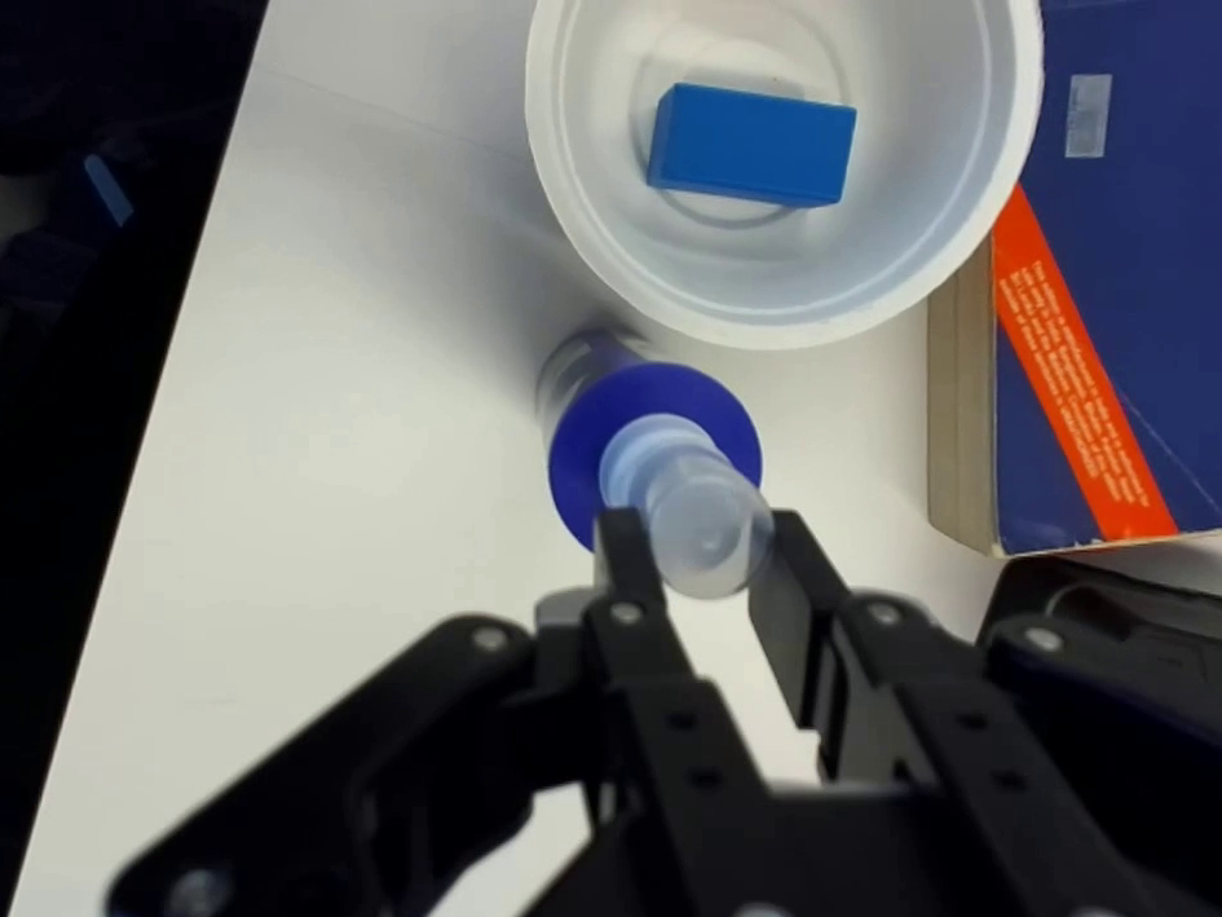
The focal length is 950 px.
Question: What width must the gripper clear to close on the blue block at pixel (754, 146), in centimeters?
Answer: About 3.2 cm

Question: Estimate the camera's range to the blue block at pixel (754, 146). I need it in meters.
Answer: About 0.309 m

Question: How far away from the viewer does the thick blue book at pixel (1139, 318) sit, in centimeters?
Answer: About 32.0 cm

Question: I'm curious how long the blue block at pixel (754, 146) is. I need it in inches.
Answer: About 2.5 in

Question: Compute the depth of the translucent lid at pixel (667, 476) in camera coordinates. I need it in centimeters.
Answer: About 18.1 cm

